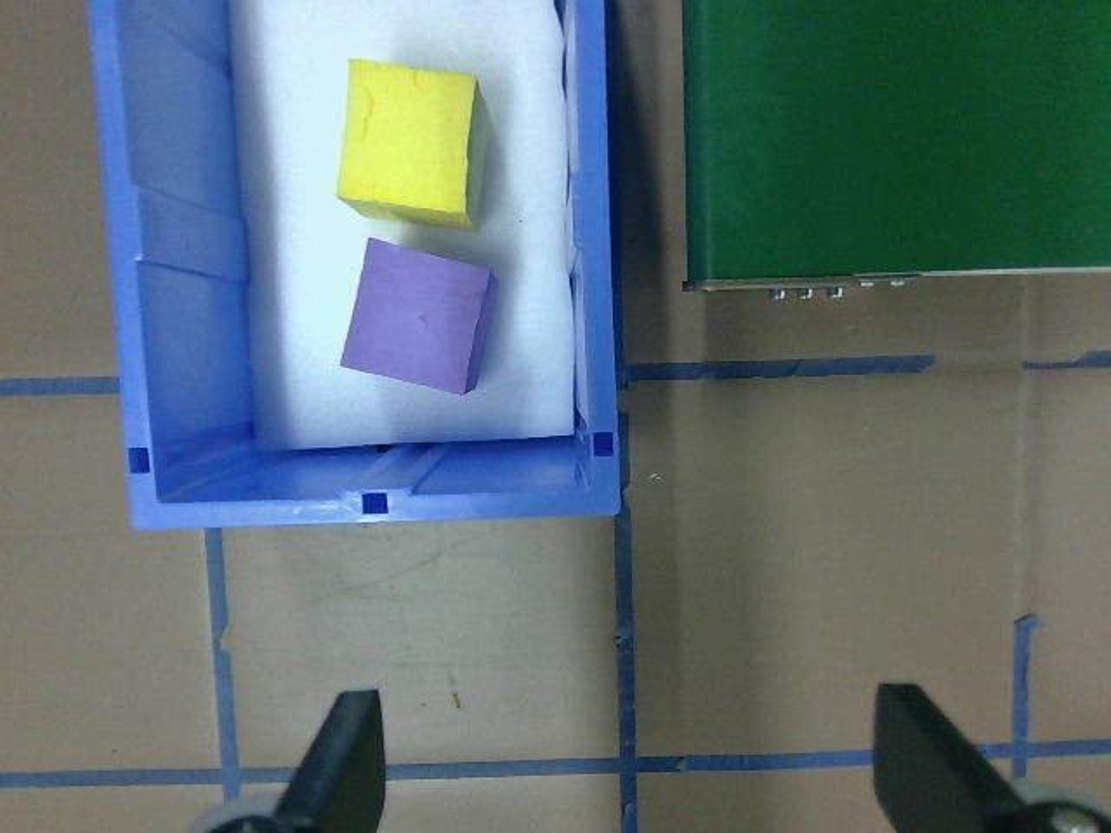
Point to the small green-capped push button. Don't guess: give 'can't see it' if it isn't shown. can't see it
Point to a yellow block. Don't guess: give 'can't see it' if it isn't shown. (410,143)
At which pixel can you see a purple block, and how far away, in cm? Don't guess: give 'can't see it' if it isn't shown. (417,316), 37.0 centimetres
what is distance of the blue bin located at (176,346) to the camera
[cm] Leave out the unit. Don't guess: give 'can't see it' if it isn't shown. 35.2
